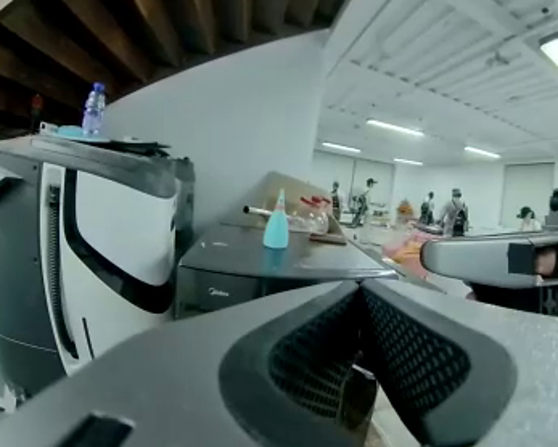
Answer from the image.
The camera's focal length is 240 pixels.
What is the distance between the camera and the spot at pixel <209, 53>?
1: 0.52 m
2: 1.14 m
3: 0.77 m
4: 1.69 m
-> 4
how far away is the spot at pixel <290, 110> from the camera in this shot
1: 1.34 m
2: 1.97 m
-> 2
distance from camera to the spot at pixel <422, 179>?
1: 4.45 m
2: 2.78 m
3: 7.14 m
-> 1
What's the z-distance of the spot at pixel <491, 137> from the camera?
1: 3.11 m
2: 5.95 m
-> 1
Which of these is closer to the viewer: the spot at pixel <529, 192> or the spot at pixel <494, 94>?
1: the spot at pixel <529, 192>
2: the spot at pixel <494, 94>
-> 2
